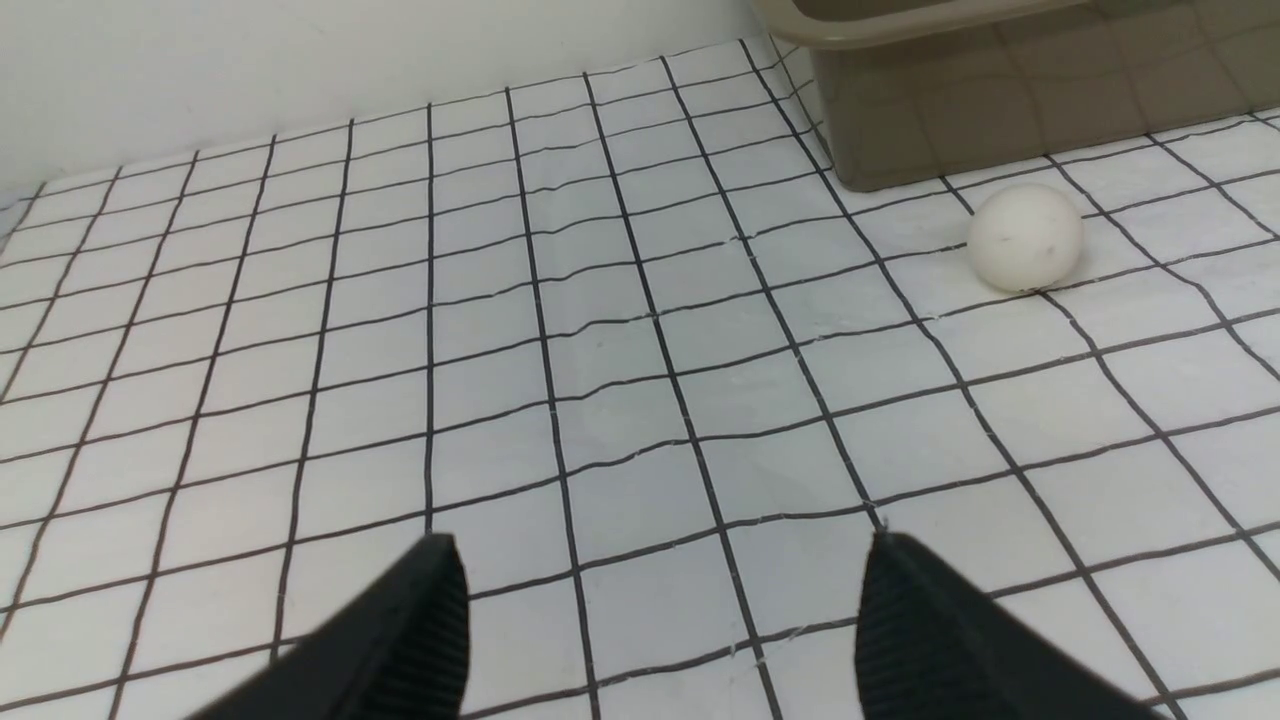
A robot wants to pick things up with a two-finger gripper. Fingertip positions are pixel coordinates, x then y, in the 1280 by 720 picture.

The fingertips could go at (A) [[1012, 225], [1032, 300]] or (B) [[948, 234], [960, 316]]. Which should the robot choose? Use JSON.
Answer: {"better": "A", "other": "slips"}

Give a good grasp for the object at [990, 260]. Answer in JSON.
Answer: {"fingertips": [[948, 267], [1098, 254]]}

